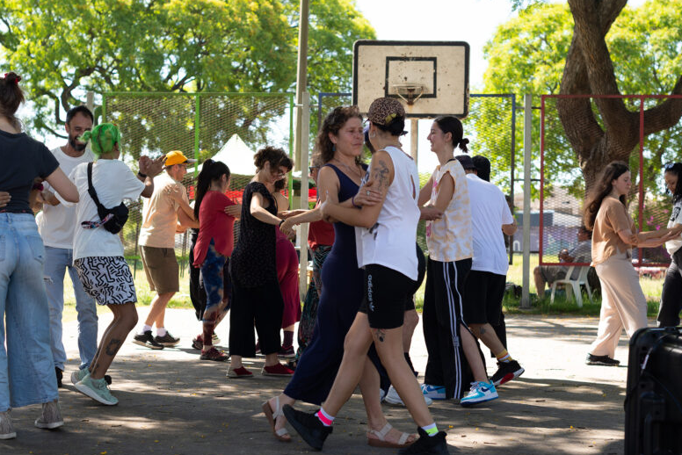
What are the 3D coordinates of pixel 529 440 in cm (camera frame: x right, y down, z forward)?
(113, 128, 594)

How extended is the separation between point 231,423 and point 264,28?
33160 millimetres

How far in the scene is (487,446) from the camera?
18.9 ft

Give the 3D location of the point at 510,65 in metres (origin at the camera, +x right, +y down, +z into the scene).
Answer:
(6.86, -6.57, 40.66)

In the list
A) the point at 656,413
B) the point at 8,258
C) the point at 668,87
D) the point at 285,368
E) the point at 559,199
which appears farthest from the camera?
the point at 668,87

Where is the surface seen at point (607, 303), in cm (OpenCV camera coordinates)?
(240, 68, 895)

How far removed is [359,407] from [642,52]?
33.1 m

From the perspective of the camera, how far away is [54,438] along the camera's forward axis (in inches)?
228

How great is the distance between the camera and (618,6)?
55.2ft

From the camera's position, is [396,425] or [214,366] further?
[214,366]

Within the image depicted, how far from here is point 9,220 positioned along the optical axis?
221 inches

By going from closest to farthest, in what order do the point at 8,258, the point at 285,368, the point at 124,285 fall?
the point at 8,258 → the point at 124,285 → the point at 285,368

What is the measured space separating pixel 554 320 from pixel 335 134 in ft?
27.3

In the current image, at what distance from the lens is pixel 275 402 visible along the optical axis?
5.96 m

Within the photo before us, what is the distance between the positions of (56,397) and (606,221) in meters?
5.04

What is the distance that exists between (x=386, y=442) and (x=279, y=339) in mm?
2831

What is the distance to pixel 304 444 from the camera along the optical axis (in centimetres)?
581

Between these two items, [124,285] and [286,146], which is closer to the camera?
[124,285]

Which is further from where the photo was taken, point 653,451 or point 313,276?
point 313,276

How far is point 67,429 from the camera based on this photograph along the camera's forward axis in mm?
6071

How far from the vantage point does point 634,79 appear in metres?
36.9

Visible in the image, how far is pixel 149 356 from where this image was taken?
947 cm

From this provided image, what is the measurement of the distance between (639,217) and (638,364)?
38.0ft
